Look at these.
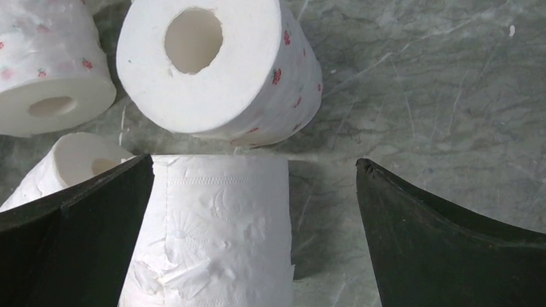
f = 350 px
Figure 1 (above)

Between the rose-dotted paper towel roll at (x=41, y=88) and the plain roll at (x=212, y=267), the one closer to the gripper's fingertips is the plain roll.
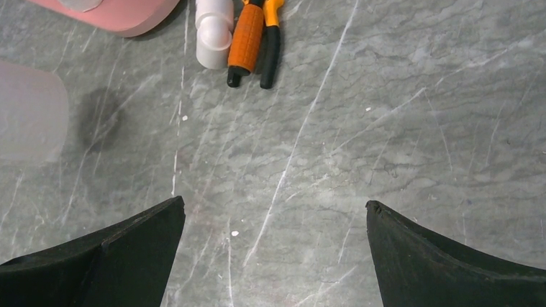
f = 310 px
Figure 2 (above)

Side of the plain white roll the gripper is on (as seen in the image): right
